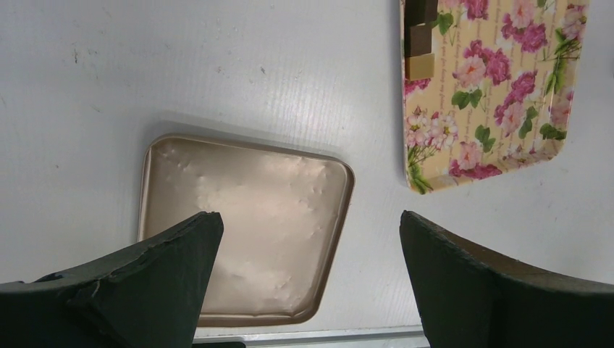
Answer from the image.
> To center the gripper on the rectangular floral-print tray at column 486, row 112, go left or right?
(1) left (2) right
2
> Teleop check — nudging the hand 14 centimetres forward, would it still be short of the rectangular floral-print tray at column 486, row 112?
(1) No (2) Yes
2
